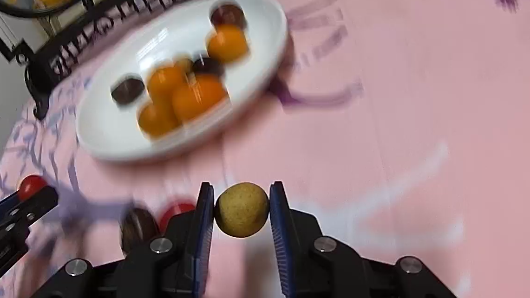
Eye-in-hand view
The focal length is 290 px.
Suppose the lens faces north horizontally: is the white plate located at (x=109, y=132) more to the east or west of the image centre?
West.
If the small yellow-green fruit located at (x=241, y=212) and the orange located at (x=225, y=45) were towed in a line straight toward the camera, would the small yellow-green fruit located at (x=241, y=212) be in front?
Yes.
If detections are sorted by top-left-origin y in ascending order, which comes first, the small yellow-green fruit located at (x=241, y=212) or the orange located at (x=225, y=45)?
The orange.
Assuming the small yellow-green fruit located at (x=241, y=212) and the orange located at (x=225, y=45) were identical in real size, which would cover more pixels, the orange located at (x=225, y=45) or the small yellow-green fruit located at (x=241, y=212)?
The small yellow-green fruit.
